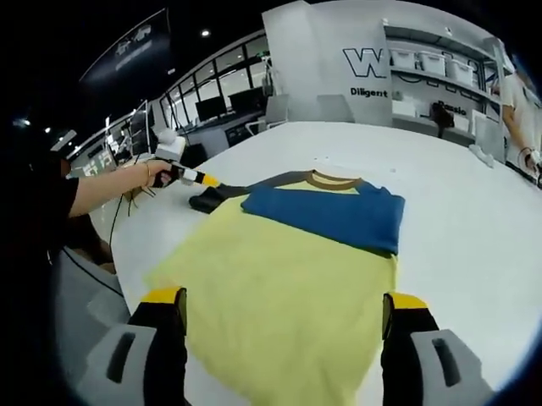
The 3D distance between pixel 361,298 and pixel 129,183 comes to 46.5 cm.
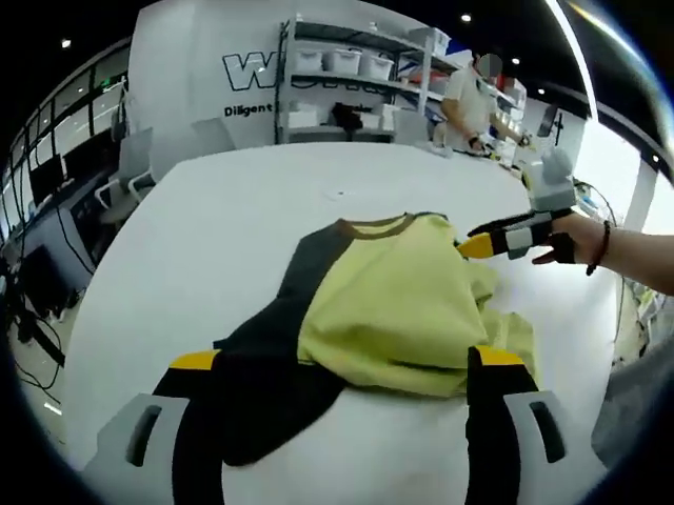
The 3D distance between the person at 470,100 and the brown collar at 375,224 comes to 145.9 cm.
